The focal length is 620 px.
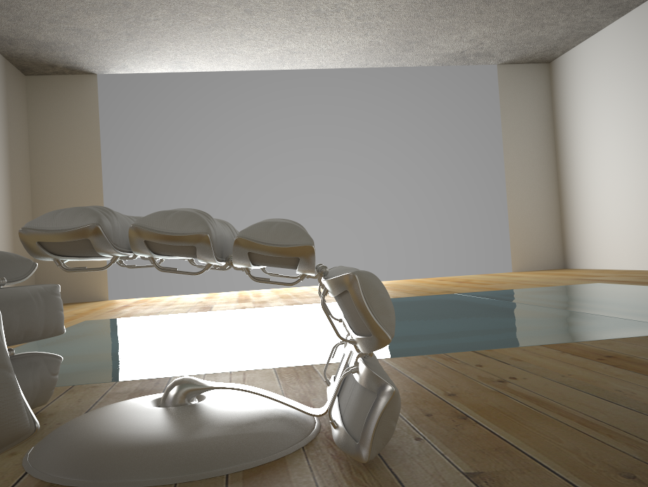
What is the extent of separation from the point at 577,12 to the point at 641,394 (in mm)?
5430

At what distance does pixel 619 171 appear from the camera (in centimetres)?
622

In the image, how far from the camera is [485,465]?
0.94m

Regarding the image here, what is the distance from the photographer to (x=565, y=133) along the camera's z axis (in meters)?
7.18

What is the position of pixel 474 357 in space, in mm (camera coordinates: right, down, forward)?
(445, 336, 1856)

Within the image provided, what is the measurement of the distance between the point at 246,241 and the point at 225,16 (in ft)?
16.1

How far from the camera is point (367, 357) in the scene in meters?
1.07

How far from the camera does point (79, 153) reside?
667 cm

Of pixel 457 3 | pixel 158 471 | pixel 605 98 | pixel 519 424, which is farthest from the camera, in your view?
pixel 605 98

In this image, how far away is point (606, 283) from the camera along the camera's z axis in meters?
4.47

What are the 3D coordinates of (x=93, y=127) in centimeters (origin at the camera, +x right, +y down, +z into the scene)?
(-249, -125, 669)

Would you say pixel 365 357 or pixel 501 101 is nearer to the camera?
pixel 365 357

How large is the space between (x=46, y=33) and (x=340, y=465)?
5.59m

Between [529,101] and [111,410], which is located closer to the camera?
[111,410]

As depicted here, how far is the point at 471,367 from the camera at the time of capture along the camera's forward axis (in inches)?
66.8

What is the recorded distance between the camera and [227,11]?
207 inches

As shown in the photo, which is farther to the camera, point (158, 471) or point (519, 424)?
point (519, 424)

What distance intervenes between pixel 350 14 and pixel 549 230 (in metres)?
3.59

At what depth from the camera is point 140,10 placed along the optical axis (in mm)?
5127

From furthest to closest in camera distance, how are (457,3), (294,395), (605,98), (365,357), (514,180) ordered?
(514,180), (605,98), (457,3), (294,395), (365,357)

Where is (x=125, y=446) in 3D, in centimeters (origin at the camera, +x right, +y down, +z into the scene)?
(-32, 33, 101)

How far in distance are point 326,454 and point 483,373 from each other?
2.32ft

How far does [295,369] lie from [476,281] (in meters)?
4.22
